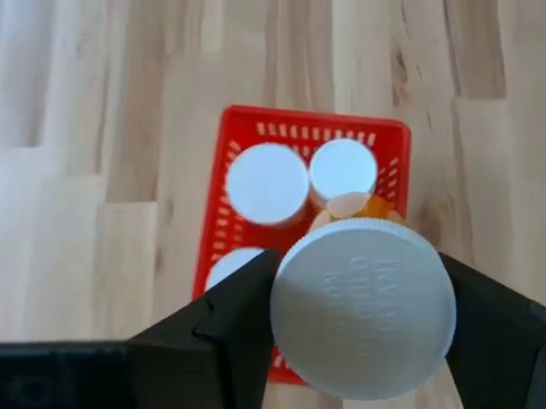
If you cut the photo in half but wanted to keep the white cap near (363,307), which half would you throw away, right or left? left
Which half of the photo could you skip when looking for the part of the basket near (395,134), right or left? left
